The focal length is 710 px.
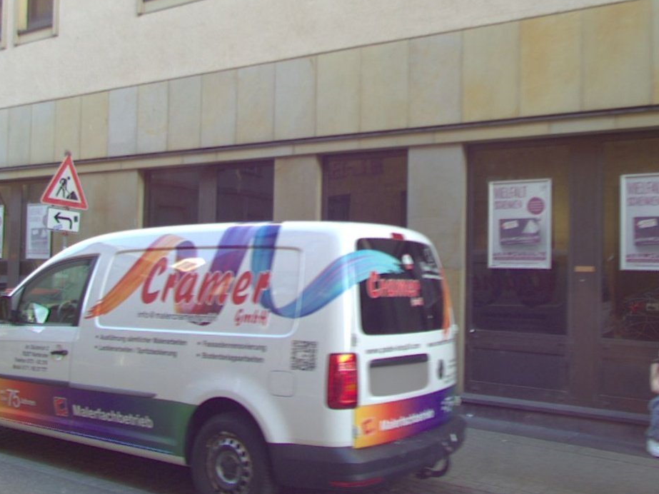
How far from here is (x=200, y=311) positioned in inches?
178

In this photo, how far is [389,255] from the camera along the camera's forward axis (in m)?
4.30

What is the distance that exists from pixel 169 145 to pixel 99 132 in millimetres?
1438

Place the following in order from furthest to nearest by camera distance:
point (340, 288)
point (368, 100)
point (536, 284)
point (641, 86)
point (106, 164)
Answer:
point (106, 164) > point (368, 100) > point (536, 284) > point (641, 86) > point (340, 288)

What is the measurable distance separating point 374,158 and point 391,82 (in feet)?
2.80

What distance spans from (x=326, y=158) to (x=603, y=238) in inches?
126

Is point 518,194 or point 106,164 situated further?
point 106,164

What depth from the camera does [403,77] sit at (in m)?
7.75

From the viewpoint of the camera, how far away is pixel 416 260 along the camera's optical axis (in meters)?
4.54

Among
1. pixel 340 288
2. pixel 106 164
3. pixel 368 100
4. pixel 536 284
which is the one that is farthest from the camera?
pixel 106 164

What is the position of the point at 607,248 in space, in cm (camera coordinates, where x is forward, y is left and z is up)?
(671, -260, -1)

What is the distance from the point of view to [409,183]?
7.79 meters

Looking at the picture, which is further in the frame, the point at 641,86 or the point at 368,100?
the point at 368,100

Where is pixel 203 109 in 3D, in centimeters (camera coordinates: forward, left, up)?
(924, 165, 174)

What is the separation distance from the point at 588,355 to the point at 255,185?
14.6 feet

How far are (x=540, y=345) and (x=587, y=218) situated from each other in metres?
1.28

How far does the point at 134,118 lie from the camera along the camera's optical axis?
9.94 metres

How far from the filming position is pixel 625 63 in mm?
6519

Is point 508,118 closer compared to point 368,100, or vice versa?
point 508,118

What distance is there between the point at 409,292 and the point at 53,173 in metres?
8.02

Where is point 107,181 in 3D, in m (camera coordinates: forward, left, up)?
(10.24, 3.22, 0.92)

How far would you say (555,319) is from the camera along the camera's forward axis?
6994mm

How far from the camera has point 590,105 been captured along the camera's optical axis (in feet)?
21.9
